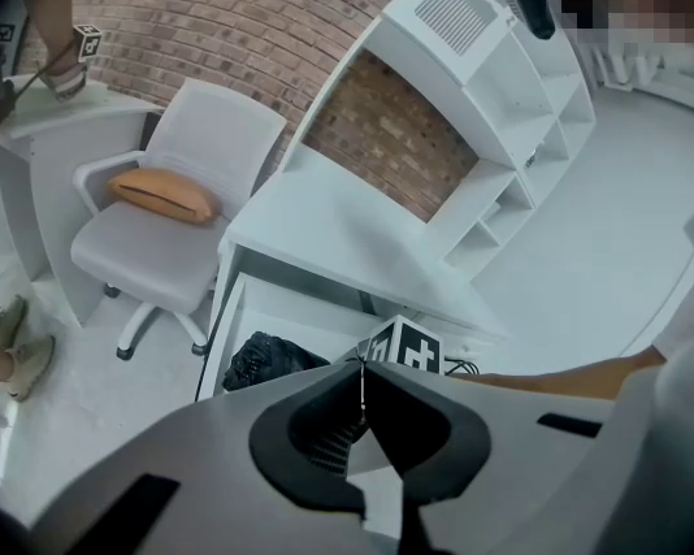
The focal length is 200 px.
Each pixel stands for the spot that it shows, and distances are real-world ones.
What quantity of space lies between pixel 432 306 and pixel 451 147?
0.818m

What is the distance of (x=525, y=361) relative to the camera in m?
0.715

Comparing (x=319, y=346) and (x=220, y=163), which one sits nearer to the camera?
(x=319, y=346)

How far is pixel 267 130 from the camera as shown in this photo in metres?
0.574

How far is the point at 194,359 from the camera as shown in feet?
2.285

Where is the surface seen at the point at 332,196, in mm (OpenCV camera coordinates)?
(-46, -238, 554)

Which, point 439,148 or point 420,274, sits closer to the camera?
point 420,274

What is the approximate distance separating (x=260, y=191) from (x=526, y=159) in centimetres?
91.4

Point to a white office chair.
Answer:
[176, 220]

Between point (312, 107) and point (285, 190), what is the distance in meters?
0.231

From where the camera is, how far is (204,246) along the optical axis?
0.563 meters

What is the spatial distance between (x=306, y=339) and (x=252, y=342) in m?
0.204

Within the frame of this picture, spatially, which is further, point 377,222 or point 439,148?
point 439,148

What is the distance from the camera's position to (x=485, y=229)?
707mm

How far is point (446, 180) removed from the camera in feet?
2.802

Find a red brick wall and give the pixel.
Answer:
(205, 4)

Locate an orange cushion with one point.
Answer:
(161,195)

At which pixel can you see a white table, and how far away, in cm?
(335,232), 38.9 cm

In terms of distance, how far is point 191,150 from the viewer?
1.723 ft

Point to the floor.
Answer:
(78, 367)

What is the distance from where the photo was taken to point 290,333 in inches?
15.60

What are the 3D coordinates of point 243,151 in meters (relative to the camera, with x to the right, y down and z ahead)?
(-0.373, -0.441, 0.583)
